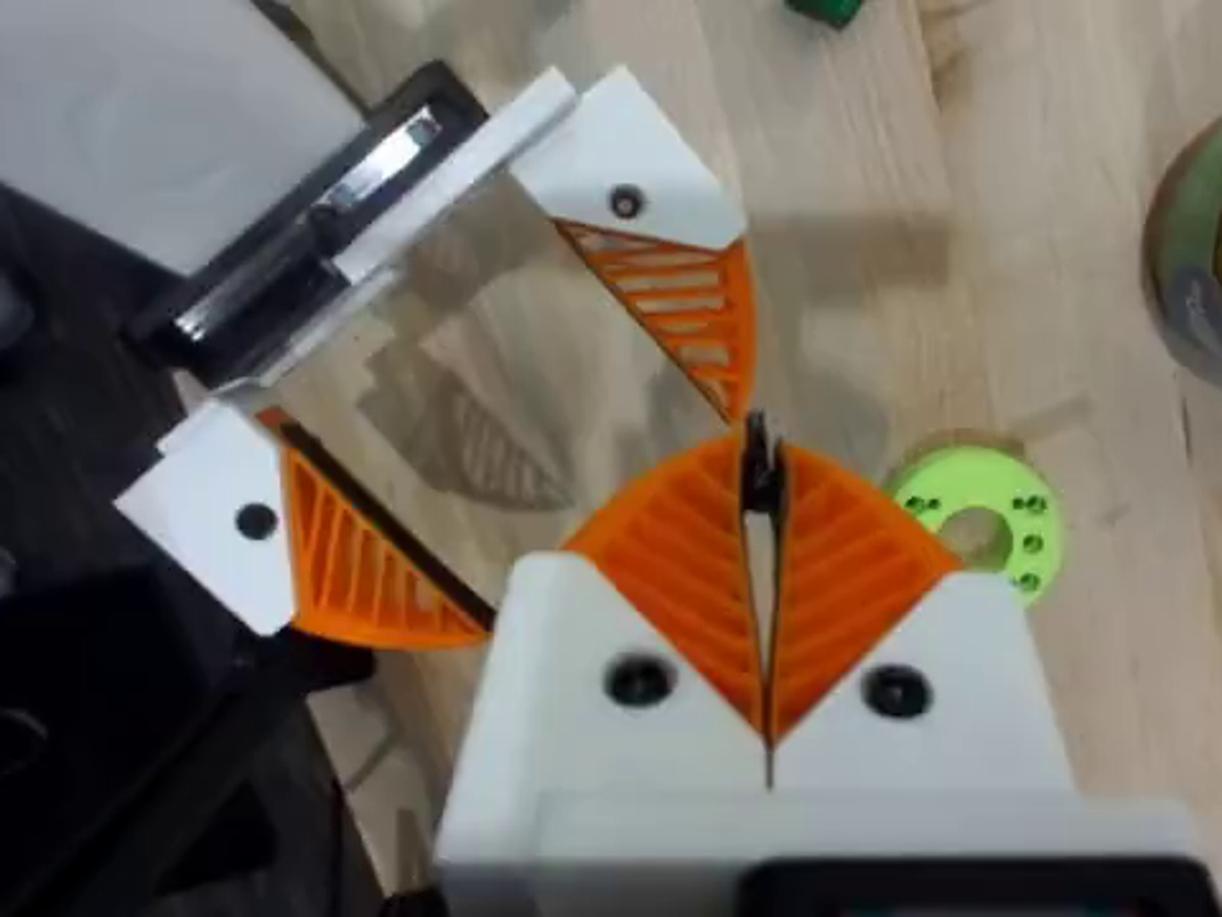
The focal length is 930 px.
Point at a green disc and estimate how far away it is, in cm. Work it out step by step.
Position in the image: (961, 480)
Endpoints: (928, 454), (1058, 568)
Apparent span = sqrt((1058 - 928)^2 + (568 - 454)^2) = 173 px
Actual span ≈ 8.5 cm
Depth = focal length * actual span / apparent span = 930 * 8.5 / 173 = 45.7 cm
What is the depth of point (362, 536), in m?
0.262
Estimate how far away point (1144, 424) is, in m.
0.448
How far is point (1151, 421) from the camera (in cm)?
44.8
